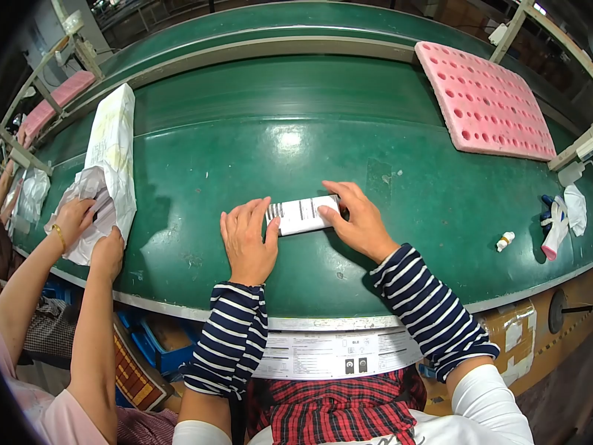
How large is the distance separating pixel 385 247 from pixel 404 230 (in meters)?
0.095

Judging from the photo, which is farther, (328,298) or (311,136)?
(311,136)

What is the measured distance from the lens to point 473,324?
219 mm

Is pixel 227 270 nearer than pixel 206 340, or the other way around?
pixel 206 340

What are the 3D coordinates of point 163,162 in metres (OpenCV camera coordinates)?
(-0.307, -0.135, 0.443)

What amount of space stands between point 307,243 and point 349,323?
5.80 inches

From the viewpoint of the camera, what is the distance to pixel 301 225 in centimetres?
36.3

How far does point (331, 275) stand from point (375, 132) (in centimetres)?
30.7

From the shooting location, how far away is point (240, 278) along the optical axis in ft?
1.023

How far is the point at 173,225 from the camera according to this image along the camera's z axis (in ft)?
1.296

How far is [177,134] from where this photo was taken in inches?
18.32

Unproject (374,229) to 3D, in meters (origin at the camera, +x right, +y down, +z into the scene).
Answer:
(0.108, 0.010, 0.305)

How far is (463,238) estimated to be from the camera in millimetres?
351

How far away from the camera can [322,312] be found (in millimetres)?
335

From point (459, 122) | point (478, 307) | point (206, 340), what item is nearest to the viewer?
point (206, 340)

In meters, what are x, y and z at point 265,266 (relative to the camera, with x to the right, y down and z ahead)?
(-0.046, 0.064, 0.325)

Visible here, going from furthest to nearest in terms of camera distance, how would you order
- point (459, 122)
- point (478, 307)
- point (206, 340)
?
1. point (459, 122)
2. point (478, 307)
3. point (206, 340)

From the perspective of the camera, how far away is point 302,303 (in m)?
0.341

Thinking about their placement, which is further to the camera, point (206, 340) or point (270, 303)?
point (270, 303)

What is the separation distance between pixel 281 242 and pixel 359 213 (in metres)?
0.138

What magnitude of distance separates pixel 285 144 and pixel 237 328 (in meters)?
0.342

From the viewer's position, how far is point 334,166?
1.355ft

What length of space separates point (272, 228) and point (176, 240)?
195mm
